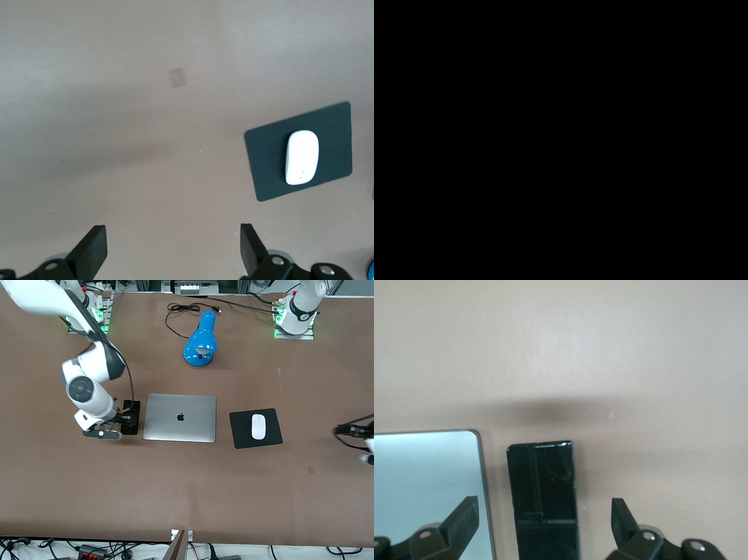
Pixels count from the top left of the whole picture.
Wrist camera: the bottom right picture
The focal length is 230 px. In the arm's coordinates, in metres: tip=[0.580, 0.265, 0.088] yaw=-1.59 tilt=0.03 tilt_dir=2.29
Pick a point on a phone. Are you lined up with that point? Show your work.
Phone: at (543, 498)
Where the gripper would land: (553, 465)
Error right in the image ~ -0.012 m
Error up in the image ~ -0.039 m
Image right, in the arm's axes = (cos(yaw), sin(yaw)) = (cos(-1.59), sin(-1.59)) = (-0.019, -1.000)
Image up, in the arm's axes = (-sin(yaw), cos(yaw)) = (1.000, -0.019)
Move = error right * image right + error up * image up = -0.012 * (-0.019, -1.000) + (-0.039) * (1.000, -0.019) = (-0.039, 0.013) m
New position = tip + move = (0.580, 0.265) + (-0.039, 0.013) = (0.541, 0.278) m
Length of the move = sqrt((-0.039)**2 + 0.013**2) = 0.041 m
Lined up (within 0.02 m)? 0.041 >= 0.02, so no
